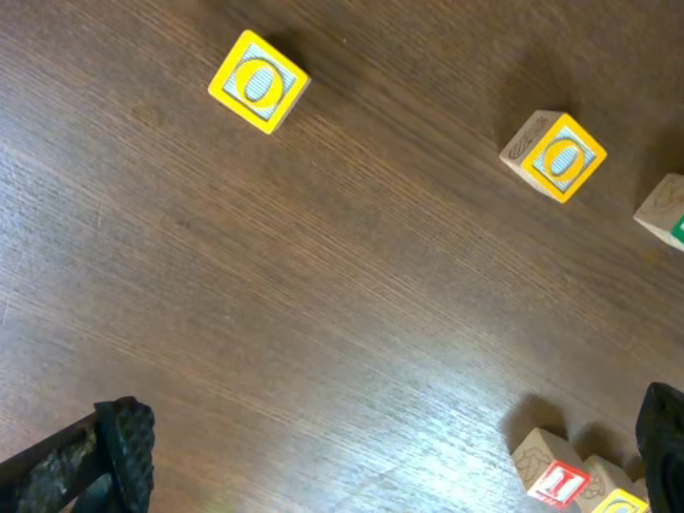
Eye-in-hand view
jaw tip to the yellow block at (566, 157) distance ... 16.6 cm.
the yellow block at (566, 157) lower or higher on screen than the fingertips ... Higher.
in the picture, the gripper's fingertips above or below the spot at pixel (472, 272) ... Below.
